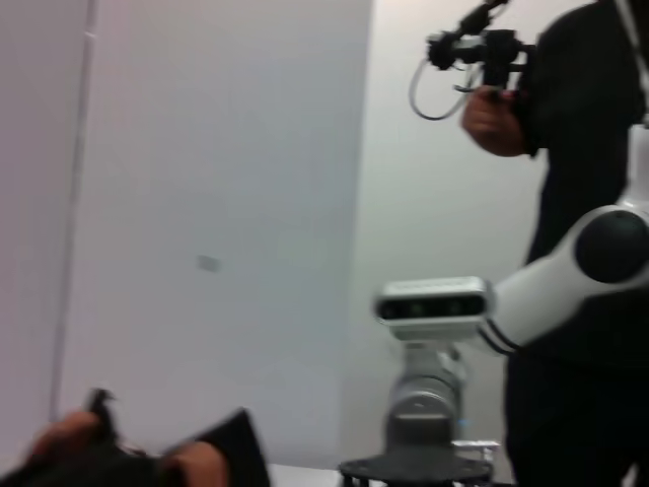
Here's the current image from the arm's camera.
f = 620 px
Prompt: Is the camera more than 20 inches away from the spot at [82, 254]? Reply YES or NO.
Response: YES

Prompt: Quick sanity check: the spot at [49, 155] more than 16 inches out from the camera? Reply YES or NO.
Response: YES

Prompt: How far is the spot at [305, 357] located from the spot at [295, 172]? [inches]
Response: 10.0 inches

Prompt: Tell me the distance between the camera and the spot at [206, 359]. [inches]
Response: 33.6 inches

